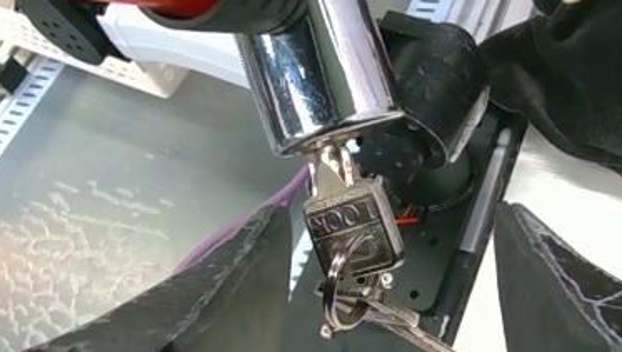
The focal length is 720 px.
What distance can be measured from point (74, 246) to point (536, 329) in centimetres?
56.8

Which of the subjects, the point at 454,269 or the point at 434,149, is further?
the point at 454,269

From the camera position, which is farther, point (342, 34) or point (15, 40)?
point (15, 40)

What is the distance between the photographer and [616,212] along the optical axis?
46.5cm

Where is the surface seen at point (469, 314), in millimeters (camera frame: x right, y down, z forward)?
(105, 91, 469)

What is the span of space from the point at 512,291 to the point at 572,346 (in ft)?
0.136

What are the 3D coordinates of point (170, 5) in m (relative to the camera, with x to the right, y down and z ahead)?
(-0.017, -0.021, 0.090)

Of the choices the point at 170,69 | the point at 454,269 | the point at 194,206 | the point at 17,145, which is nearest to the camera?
the point at 454,269

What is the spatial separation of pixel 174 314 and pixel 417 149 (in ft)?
1.062

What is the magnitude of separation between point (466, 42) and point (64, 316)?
37.5cm

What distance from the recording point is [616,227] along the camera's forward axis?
1.512 feet

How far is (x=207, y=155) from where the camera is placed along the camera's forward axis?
2.033ft

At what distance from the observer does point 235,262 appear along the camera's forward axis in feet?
0.363

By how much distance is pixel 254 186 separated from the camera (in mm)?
585

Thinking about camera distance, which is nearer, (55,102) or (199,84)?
(199,84)

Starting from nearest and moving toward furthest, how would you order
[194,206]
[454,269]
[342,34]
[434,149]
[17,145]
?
[342,34] < [434,149] < [454,269] < [194,206] < [17,145]

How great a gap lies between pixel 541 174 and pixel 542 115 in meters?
0.047

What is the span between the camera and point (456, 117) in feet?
1.328

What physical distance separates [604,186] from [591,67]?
0.099m

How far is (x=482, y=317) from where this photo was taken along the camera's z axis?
0.464 m

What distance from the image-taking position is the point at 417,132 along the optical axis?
1.313ft

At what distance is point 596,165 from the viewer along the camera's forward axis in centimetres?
48.9

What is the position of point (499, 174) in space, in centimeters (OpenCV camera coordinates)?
(13.7, -0.1, 51.1)
